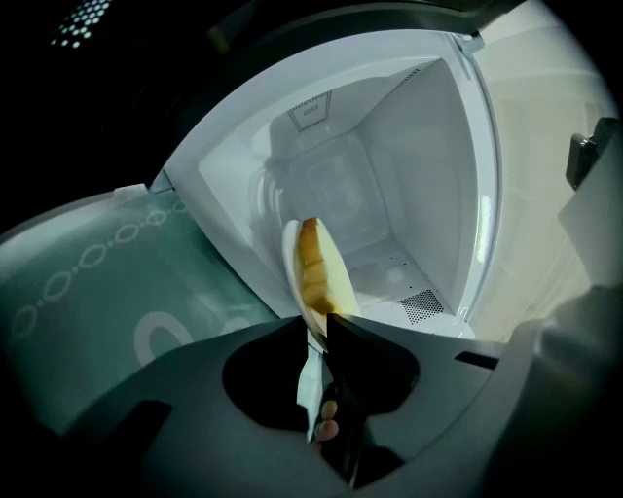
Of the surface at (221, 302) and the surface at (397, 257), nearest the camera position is the surface at (221, 302).
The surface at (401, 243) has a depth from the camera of thirty-one centimetres.
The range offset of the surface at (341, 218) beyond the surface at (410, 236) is nine centimetres.
